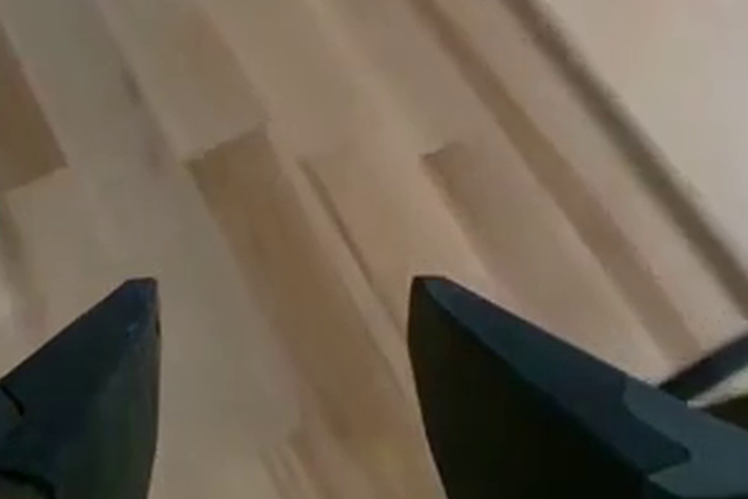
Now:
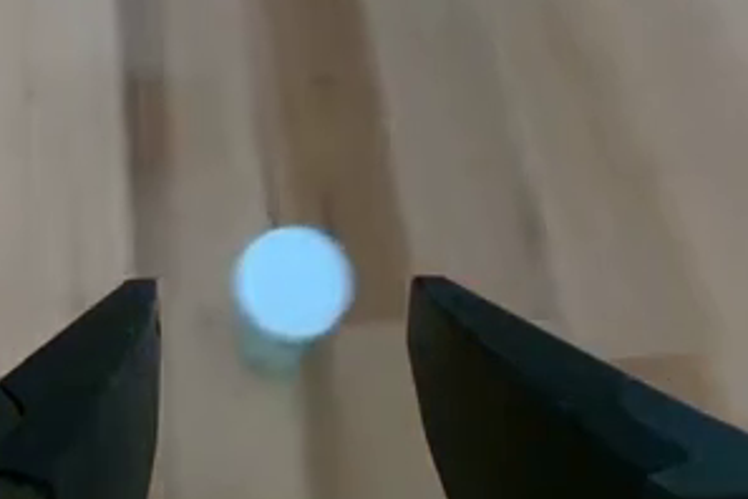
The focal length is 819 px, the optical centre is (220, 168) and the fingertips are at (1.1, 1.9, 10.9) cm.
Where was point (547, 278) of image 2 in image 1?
[149, 114]
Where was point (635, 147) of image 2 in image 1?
[194, 10]
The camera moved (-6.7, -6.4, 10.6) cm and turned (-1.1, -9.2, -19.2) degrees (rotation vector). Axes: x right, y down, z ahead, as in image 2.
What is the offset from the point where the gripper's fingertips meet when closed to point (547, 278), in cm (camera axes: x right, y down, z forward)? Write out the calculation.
Match in image 1: (149, 114)
Lens distortion: small
Corrected for the turn = (149, 114) rotated by (1.1, 9.2, 19.2) degrees = (303, 100)
Shift in x = 303 − 547 = -244 px
Pixels from centre = 303 − 220 = 83 px
Depth = (focal length × move right − pixels from centre × move ahead) ÷ shift = (819 × (-6.7) − 83 × 10.6) ÷ (-244) = (-5487.3 − 879.8) ÷ (-244) = -6367.1 ÷ (-244) = 26.1 cm
Right of the camera = (x − centre x) × depth ÷ focal length = (547 − 220) × 26.1 ÷ 819 = 10.4 cm
Down from the camera = (y − centre y) × depth ÷ focal length = (278 − 168) × 26.1 ÷ 819 = 3.5 cm
From the fingertips = (right, down, depth) − fingertips = (10.4, 3.5, 26.1) − (1.1, 1.9, 10.9) = (9.3, 1.6, 15.2) cm
Would the fingertips close on that exact spot? no
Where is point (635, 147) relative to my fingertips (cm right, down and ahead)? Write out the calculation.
Match in image 1: (194, 10)
Lens distortion: small
Corrected for the turn = (194, 10) rotated by (1.1, 9.2, 19.2) degrees = (381, 14)
Shift in x = 381 − 635 = -254 px
Pixels from centre = 381 − 220 = 161 px
Depth = (focal length × move right − pixels from centre × move ahead) ÷ shift = (819 × (-6.7) − 161 × 10.6) ÷ (-254) = (-5487.3 − 1706.6) ÷ (-254) = -7193.9 ÷ (-254) = 28.3 cm
Right of the camera ≈ 14.5 cm
Down from the camera ≈ -0.7 cm
From the fingertips = (right, down, depth) − fingertips = (14.5, -0.7, 28.3) − (1.1, 1.9, 10.9) = (13.4, -2.6, 17.4) cm
Would the fingertips close on that exact spot? no
